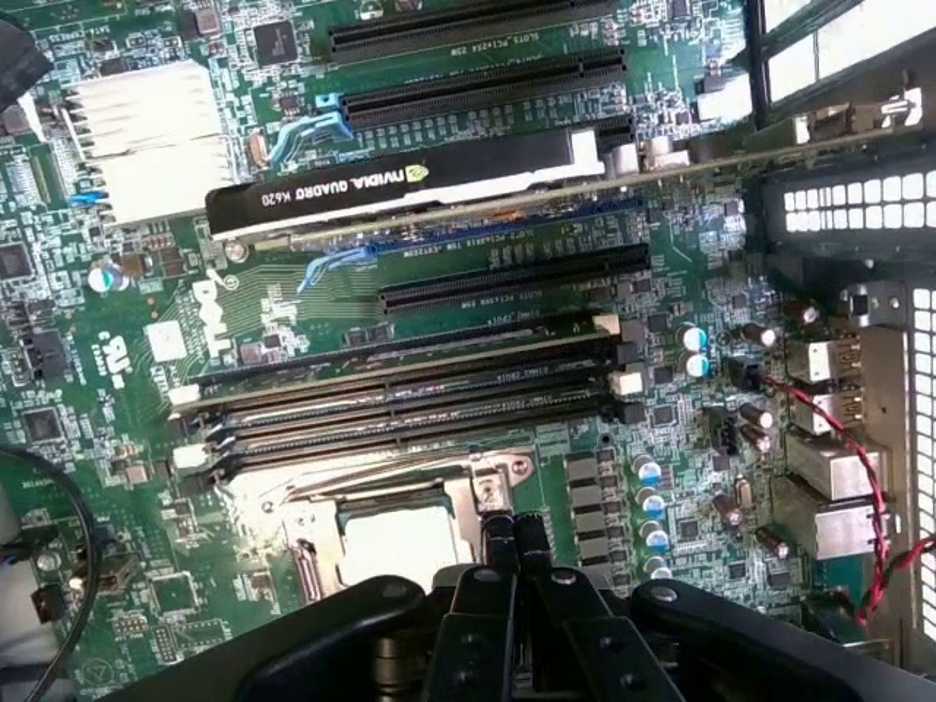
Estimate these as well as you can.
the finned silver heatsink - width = 1.8 inches
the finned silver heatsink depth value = 7.1 inches
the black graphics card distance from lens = 4.9 inches
